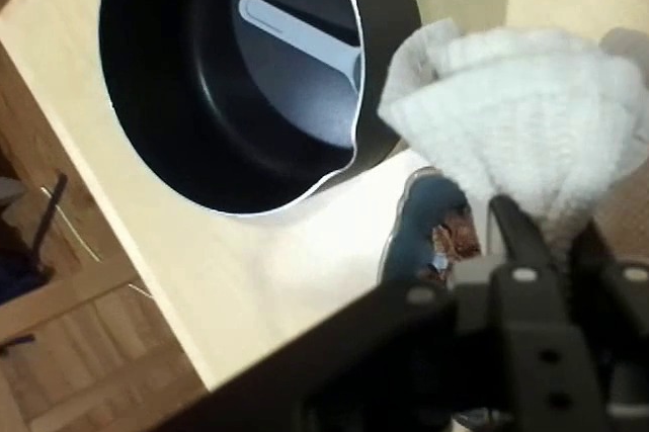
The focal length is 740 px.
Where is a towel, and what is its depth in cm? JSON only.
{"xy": [528, 110], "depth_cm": 16.7}
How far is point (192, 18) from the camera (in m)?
0.546
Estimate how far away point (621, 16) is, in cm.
43.3
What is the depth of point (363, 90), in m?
0.413
